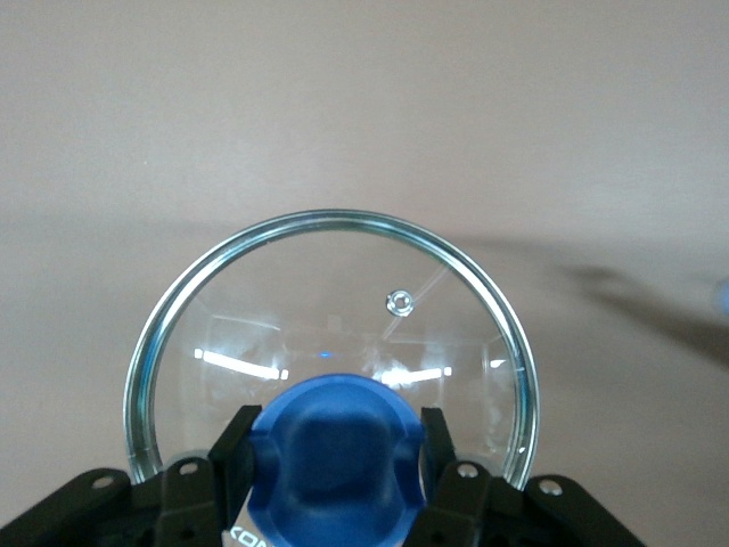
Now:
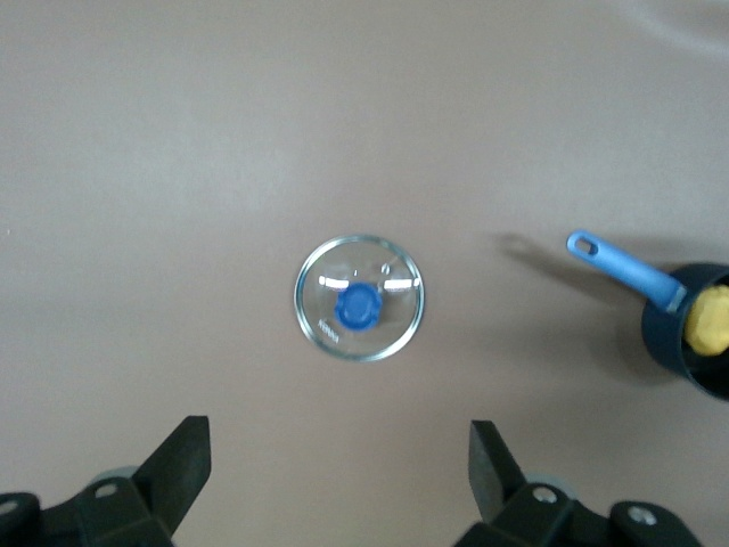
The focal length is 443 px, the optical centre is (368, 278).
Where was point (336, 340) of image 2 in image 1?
hidden
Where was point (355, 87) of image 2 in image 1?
[362, 37]
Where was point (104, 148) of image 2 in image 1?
out of view
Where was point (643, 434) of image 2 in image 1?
out of view
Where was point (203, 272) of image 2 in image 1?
[137, 323]
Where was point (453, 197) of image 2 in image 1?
[518, 212]
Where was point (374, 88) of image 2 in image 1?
[391, 38]
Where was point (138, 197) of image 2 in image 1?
[41, 212]
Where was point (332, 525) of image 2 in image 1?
out of view
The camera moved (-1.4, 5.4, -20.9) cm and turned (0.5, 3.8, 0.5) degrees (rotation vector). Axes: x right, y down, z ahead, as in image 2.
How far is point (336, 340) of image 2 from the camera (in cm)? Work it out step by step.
Match in image 1: hidden, so can't triangulate
Estimated depth ~ 60.7 cm
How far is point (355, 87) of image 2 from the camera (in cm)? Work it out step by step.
Match in image 1: (362, 37)
Lens distortion: small
Without the rotation = (362, 37) rotated by (-0.5, -3.8, -0.5) degrees = (331, 41)
Parallax in y = 41 - 87 = -46 px
Pixels from centre = 41 - 278 = -237 px
Depth = (focal length * move down - pixels from centre * move ahead) / parallax = (443 * 5.4 - (-237) * (-20.9)) / (-46) = (2392.2 - 4953.3) / (-46) = -2561.1 / (-46) = 55.7 cm
